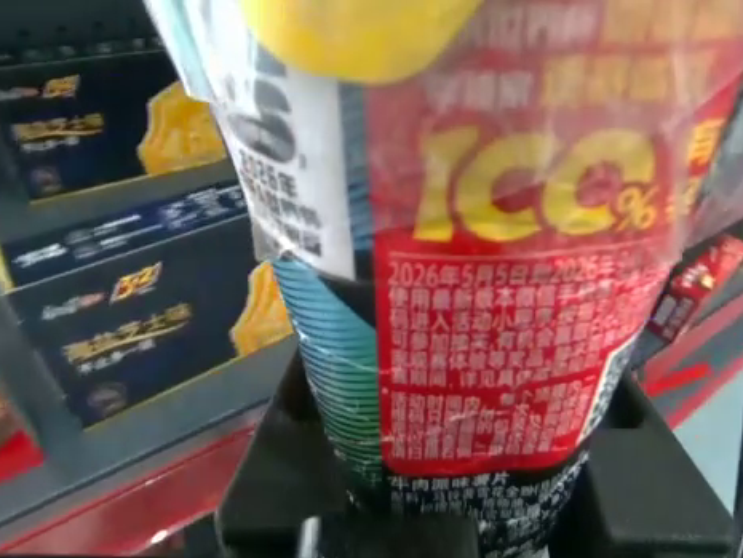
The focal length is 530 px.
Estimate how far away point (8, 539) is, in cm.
22.0
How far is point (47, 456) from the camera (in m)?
0.243
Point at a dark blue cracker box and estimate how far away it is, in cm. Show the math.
Position in the image: (98, 120)
Edges: (84, 44), (110, 184)
Apparent size = √((110 - 84)² + (184 - 44)²) = 142 px
True size ≈ 10.0 cm
Distance = focal length · true size / apparent size = 530 · 10.0 / 142 = 37.3 cm
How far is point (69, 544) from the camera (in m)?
0.236
